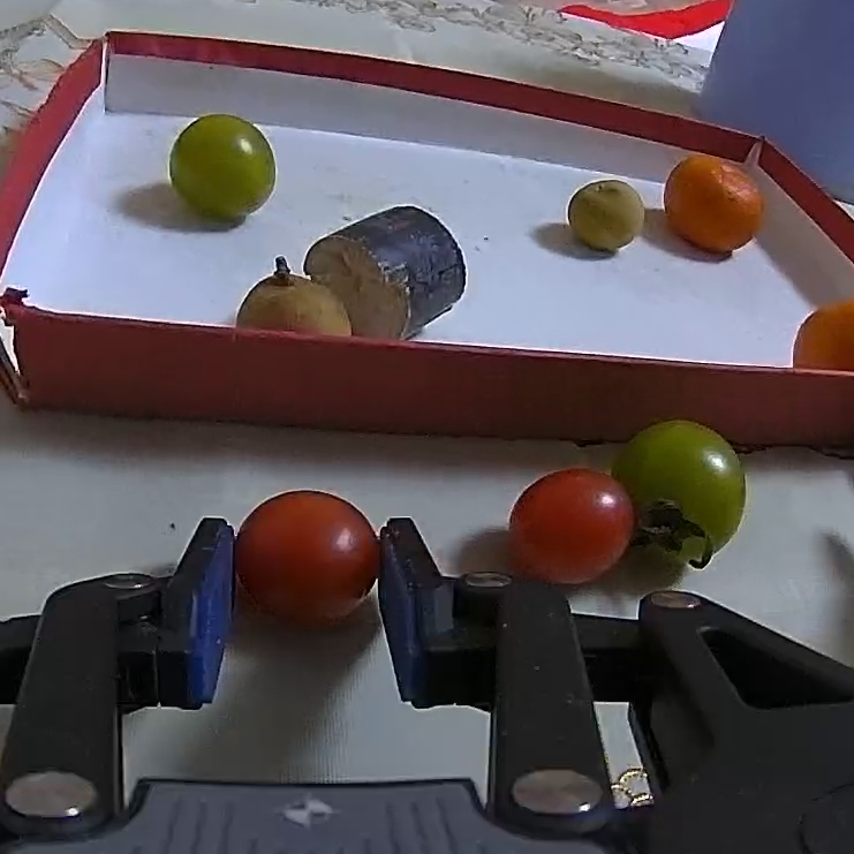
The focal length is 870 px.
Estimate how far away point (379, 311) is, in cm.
22.6
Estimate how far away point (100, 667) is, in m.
0.080
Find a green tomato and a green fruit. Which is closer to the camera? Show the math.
Green tomato: pixel (681, 474), depth ~ 18.2 cm
Green fruit: pixel (220, 167), depth ~ 27.4 cm
Comparison: 18.2 < 27.4
Answer: green tomato
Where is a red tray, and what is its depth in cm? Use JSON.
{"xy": [630, 323], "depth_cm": 27.9}
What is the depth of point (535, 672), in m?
0.080
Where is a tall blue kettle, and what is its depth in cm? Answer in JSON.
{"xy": [829, 63], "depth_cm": 42.9}
